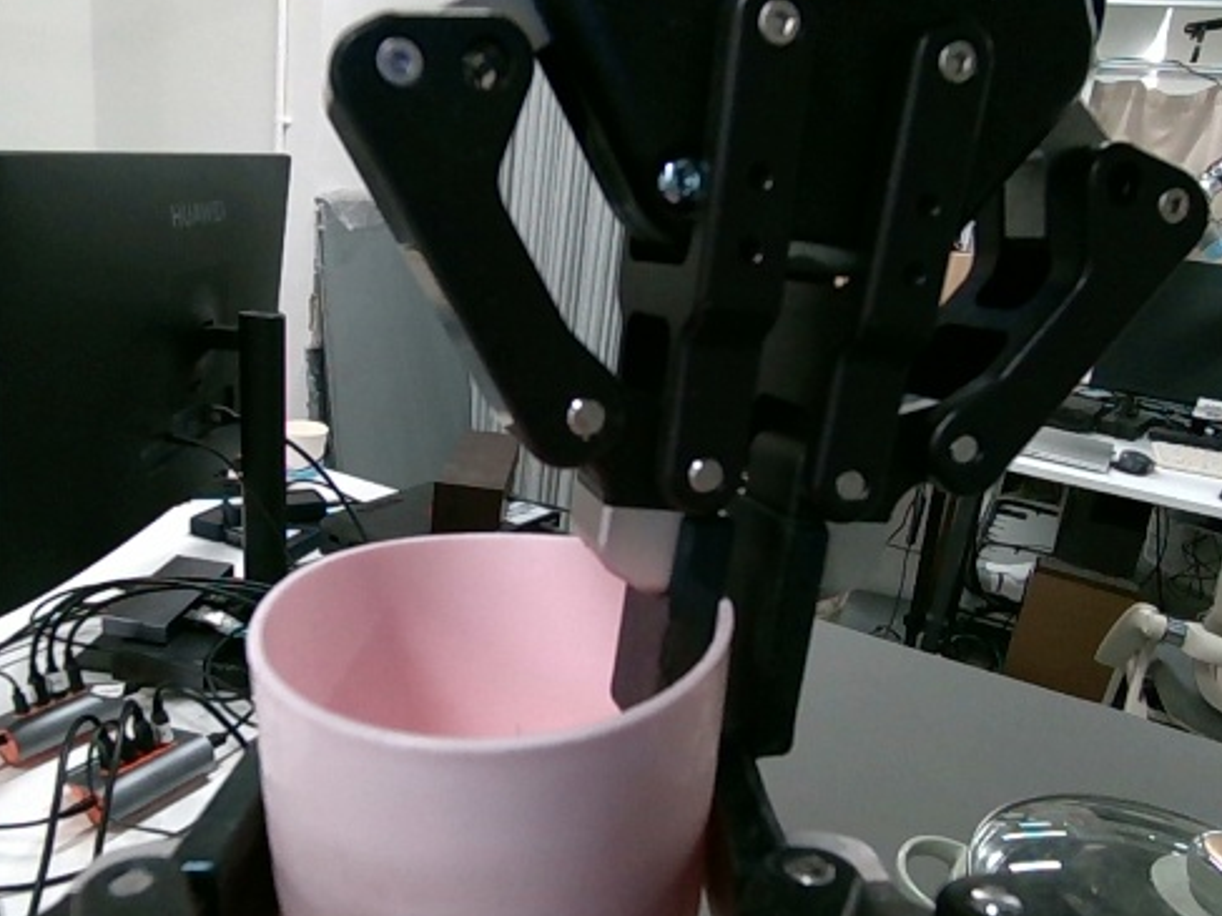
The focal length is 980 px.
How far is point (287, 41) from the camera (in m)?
2.076
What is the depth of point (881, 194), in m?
0.131
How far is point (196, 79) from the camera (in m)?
2.213
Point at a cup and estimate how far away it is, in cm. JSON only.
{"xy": [480, 821], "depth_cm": 10.1}
